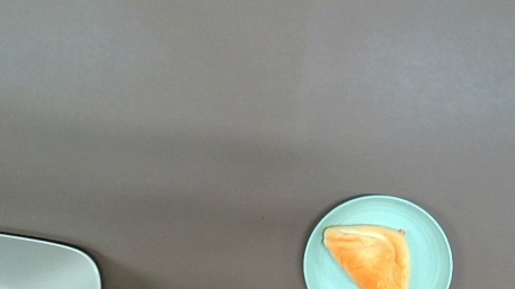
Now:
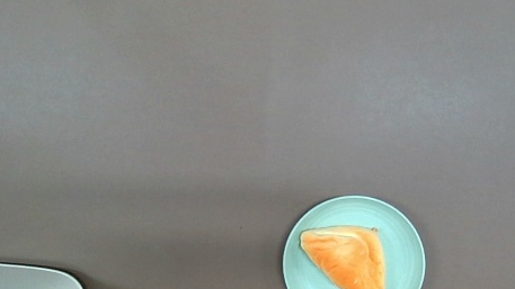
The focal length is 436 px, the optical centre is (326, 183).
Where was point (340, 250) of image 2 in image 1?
[366, 251]
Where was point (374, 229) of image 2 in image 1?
[402, 231]
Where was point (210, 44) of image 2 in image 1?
[243, 21]
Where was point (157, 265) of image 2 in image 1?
[173, 250]
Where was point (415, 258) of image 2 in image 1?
[441, 264]
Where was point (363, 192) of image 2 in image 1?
[393, 192]
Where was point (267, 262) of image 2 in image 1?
[287, 256]
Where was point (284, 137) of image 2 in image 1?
[315, 128]
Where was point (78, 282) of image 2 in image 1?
[92, 260]
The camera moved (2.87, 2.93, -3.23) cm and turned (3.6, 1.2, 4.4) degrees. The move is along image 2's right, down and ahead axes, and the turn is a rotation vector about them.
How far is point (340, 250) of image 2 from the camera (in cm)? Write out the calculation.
In image 1: (366, 251)
Lens distortion: small
With the camera's turn undone = (366, 251) rotated by (-3.6, -1.2, -4.4) degrees = (363, 276)
Disparity in y = 276 - 250 = 26 px
Pixels from centre = 276 - 183 = 93 px
Depth = (focal length × move down - pixels from centre × move ahead) / disparity = (436 × 2.93 - 93 × (-3.23)) / 26 = (1277.48 - (-300.39)) / 26 = 1577.87 / 26 = 60.7 cm
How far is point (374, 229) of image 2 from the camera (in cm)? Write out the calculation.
In image 1: (402, 231)
Lens distortion: small
With the camera's turn undone = (402, 231) rotated by (-3.6, -1.2, -4.4) degrees = (398, 253)
Disparity in x = 398 - 374 = 24 px
Pixels from centre = 398 - 326 = 72 px
Depth = (focal length × move right - pixels from centre × move ahead) / disparity = (436 × 2.87 - 72 × (-3.23)) / 24 = (1251.32 - (-232.56)) / 24 = 1483.88 / 24 = 61.8 cm
